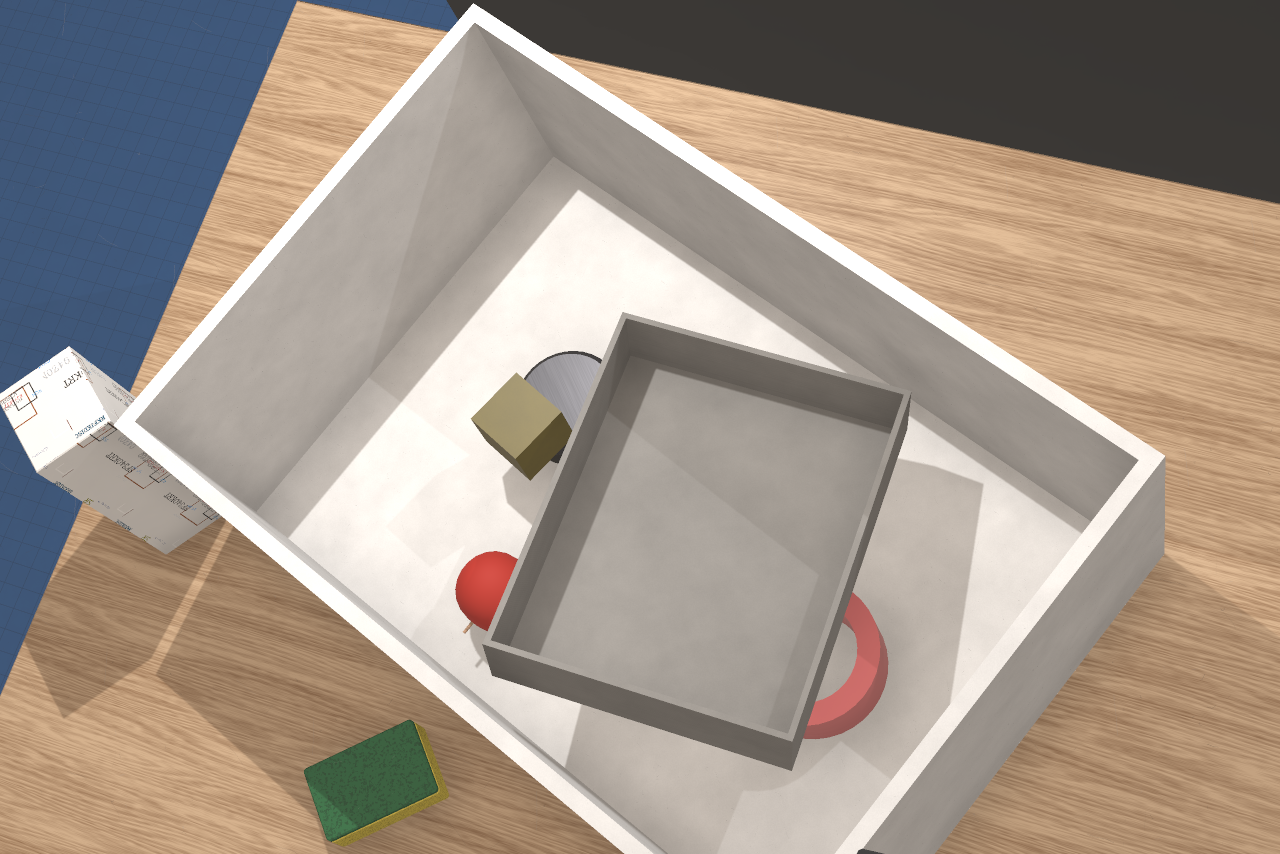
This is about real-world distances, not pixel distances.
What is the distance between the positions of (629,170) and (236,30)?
1403 mm

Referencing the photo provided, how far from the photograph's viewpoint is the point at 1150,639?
1.482m

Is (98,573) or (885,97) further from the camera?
(885,97)

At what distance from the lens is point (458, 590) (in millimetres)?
1556

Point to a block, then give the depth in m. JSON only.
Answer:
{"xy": [523, 426], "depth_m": 1.551}

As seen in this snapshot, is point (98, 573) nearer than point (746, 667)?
No

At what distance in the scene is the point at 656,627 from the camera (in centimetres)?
146.3

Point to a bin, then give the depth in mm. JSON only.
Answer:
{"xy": [701, 539], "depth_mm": 1494}

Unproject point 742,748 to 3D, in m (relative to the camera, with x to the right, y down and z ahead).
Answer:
(0.069, 0.216, 1.405)

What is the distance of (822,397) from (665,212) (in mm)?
204

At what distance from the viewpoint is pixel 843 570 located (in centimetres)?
147.6

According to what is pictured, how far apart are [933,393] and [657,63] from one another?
0.701m

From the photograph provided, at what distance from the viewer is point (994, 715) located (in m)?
1.347

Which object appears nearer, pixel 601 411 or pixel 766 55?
pixel 601 411

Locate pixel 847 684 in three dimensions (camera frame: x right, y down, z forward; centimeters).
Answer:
(14.6, 18.1, 146.9)

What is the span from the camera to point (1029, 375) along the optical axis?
1336 millimetres

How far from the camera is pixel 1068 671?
1.469 meters

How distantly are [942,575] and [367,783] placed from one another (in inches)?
17.72

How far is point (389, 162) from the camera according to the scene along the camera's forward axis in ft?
5.051
